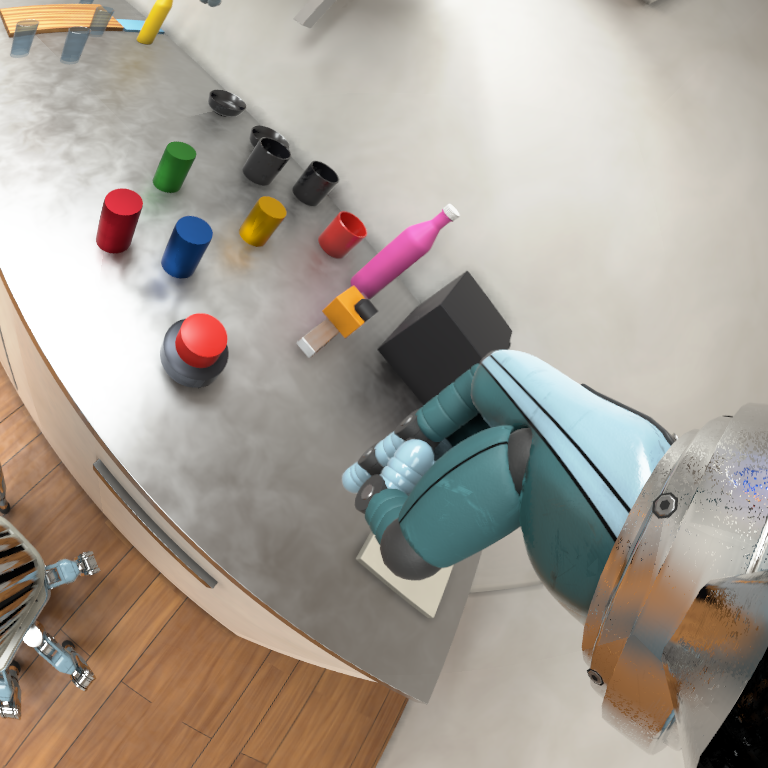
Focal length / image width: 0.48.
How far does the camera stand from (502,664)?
4.142ft

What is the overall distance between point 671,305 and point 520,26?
0.78m

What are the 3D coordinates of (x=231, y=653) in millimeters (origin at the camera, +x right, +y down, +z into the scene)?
(-559, 988, 1028)

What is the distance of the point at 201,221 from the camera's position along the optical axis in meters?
0.51

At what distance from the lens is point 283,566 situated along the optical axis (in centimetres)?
46.5

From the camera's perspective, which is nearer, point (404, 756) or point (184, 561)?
point (184, 561)

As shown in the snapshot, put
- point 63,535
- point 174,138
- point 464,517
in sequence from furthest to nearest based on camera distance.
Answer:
1. point 63,535
2. point 174,138
3. point 464,517

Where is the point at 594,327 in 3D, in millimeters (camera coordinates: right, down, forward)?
(556, -149, 865)

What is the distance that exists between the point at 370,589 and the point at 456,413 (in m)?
0.53

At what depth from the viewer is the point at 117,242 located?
1.461 feet

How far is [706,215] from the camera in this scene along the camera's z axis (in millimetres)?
581

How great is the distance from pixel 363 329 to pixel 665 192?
802mm

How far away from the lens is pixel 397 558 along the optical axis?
0.09 meters

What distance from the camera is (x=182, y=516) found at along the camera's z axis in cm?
40.2

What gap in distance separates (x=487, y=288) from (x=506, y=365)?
90.4cm

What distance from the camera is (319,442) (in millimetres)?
606

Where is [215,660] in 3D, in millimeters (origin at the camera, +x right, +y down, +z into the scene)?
(-605, 993, 975)

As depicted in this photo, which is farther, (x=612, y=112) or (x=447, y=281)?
(x=447, y=281)

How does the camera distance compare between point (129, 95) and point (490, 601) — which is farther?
point (490, 601)

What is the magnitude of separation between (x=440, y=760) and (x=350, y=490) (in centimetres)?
174.8

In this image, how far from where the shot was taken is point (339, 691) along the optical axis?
1.20 m

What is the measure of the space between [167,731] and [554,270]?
1.89m

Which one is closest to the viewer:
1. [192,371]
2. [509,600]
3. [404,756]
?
[192,371]
